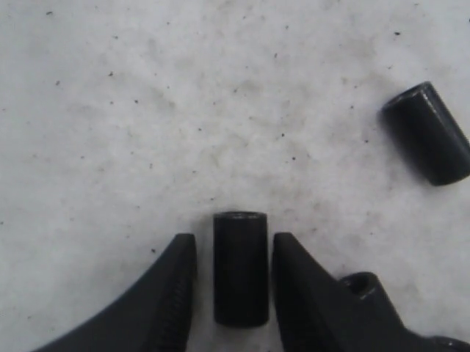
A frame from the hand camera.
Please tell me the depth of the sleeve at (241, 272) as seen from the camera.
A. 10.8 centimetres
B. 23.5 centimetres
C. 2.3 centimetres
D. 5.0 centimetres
A

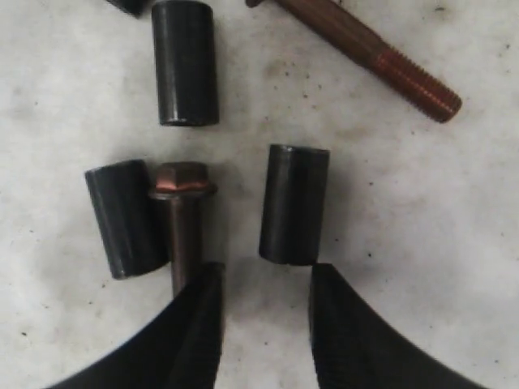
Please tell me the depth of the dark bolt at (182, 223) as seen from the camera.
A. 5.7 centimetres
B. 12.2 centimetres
B

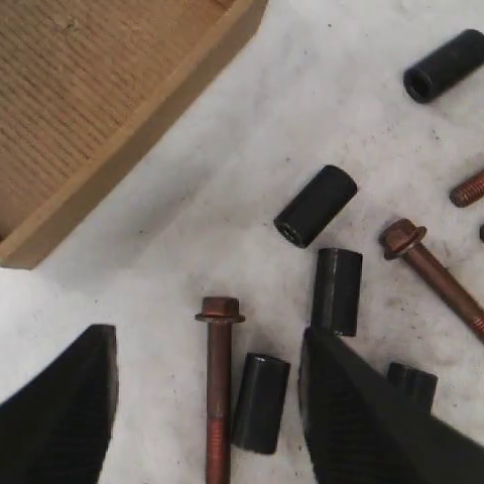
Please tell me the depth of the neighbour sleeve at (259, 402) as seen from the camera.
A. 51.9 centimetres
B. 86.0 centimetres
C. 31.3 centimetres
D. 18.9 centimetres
D

